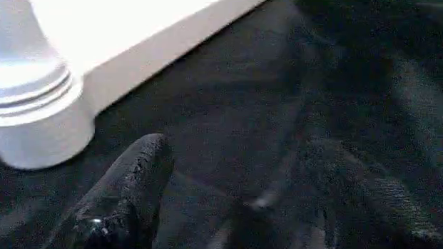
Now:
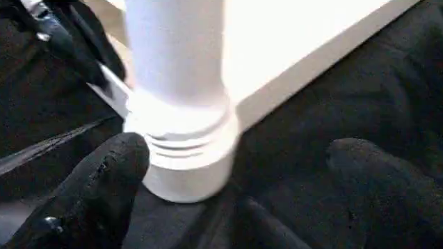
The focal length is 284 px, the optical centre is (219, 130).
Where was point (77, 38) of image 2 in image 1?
out of view
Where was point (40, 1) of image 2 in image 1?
out of view
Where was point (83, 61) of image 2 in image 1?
out of view
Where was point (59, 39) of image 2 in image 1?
out of view
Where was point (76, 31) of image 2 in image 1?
out of view
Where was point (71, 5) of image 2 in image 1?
out of view
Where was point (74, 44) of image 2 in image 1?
out of view
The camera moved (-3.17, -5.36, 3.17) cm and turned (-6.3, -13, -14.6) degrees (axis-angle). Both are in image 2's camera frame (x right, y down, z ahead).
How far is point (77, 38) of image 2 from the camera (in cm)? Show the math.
In image 1: out of view, so can't triangulate
Estimated depth ≈ 17.5 cm
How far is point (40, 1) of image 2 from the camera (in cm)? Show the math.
In image 1: out of view, so can't triangulate
Estimated depth ≈ 17.5 cm
